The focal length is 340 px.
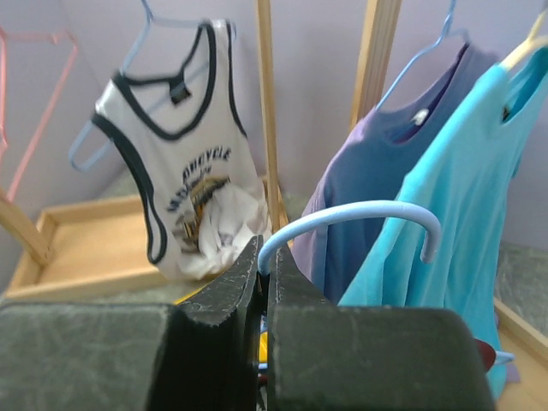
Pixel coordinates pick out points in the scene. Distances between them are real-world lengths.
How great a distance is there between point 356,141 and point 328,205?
73mm

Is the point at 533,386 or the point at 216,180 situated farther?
the point at 216,180

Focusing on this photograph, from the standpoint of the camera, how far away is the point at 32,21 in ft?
2.237

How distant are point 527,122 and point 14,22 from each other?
89.3 centimetres

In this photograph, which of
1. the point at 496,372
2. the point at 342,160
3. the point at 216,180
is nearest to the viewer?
the point at 342,160

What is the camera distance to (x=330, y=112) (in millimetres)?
694

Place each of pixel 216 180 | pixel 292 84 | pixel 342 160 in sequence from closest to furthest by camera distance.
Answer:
pixel 342 160
pixel 292 84
pixel 216 180

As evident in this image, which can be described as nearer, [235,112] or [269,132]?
[269,132]

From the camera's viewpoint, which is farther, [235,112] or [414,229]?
[235,112]

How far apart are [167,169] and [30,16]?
18.06 inches

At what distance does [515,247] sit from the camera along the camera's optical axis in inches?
29.52

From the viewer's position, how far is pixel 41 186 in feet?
2.549

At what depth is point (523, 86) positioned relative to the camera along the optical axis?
0.379 m

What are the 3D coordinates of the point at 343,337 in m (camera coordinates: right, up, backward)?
(0.006, -0.013, -0.032)

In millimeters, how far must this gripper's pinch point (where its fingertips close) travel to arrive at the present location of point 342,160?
221

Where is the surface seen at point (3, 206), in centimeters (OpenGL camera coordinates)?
(-51.8, -0.6, -62.3)

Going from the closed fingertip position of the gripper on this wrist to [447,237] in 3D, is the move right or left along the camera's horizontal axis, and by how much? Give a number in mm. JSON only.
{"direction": "right", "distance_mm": 177}

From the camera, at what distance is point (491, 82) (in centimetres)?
27.4

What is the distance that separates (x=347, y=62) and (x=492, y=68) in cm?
36.7

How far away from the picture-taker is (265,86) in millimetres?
540

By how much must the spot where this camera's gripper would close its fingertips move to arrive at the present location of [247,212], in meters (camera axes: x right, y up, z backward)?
(-0.069, -0.002, -0.600)

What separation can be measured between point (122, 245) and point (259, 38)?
55.4cm

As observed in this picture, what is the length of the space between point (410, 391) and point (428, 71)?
2.104 feet

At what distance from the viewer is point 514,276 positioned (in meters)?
0.696

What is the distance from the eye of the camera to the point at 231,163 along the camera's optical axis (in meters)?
0.758

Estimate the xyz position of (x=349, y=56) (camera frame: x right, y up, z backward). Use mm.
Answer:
(125, 265, -604)

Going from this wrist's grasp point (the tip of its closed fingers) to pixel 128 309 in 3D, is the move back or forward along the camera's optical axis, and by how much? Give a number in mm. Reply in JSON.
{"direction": "back", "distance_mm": 116}
